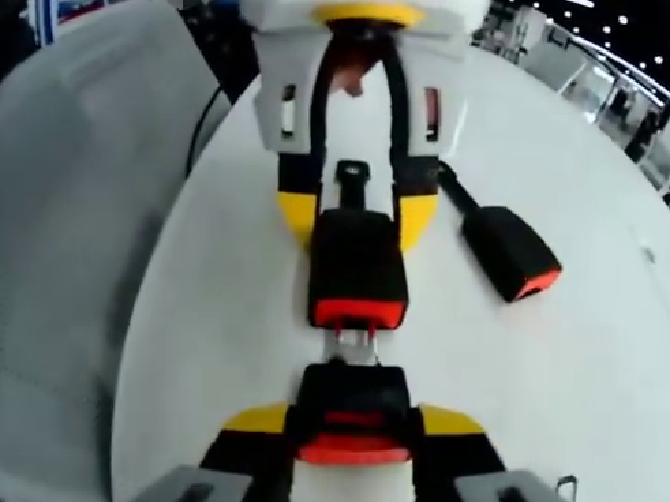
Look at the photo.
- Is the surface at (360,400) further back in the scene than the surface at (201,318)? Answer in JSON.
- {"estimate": false}
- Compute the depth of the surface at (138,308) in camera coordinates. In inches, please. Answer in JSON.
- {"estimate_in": 6.0}
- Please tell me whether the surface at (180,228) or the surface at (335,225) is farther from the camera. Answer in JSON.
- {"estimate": "surface at (180,228)"}
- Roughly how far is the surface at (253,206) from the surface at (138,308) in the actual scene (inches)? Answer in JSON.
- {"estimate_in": 4.4}
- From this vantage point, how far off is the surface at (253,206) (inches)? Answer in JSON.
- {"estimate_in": 8.3}
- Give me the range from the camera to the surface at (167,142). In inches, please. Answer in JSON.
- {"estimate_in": 9.2}
